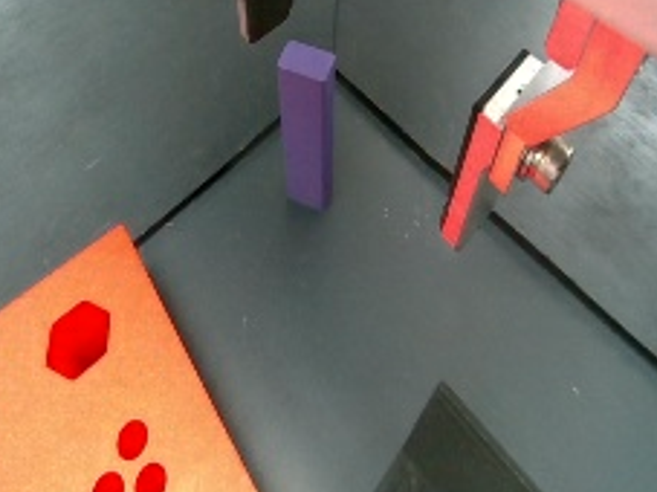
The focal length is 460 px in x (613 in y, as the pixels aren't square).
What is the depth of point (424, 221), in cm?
34.9
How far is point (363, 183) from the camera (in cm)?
36.6
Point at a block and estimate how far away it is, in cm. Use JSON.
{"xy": [305, 73], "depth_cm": 27.5}
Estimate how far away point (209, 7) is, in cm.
35.2
